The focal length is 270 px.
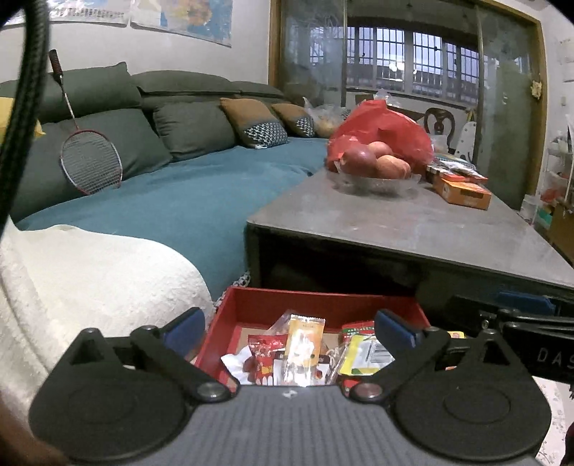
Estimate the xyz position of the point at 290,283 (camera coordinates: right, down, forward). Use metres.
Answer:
(0.002, 0.059, 0.458)

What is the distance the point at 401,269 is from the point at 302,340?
0.175 meters

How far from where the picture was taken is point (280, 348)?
0.305 m

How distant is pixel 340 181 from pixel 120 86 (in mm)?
902

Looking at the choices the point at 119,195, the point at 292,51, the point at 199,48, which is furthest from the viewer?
the point at 292,51

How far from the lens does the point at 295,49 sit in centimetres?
240.8

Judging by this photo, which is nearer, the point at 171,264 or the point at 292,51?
the point at 171,264

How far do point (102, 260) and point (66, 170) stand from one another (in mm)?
485

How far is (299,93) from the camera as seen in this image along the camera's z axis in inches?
100.50

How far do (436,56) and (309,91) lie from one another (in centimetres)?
217.9

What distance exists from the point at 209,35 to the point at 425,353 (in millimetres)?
2124

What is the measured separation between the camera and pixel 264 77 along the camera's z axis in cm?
222.6

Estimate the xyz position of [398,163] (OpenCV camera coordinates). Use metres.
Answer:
(0.252, -0.197, 0.557)

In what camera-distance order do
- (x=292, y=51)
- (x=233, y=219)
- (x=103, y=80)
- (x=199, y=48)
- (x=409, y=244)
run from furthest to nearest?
(x=292, y=51)
(x=199, y=48)
(x=103, y=80)
(x=233, y=219)
(x=409, y=244)

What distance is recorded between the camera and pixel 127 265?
0.890ft

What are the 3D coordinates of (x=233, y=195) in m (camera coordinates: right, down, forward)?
(-0.108, -0.105, 0.508)

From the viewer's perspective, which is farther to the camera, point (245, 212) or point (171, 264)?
point (245, 212)

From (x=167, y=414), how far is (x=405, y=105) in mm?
4043

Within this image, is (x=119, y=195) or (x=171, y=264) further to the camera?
(x=119, y=195)

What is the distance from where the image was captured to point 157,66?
44.42 inches

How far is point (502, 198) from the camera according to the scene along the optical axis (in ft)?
6.976

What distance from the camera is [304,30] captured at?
7.507 feet

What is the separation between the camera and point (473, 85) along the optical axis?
2612 mm
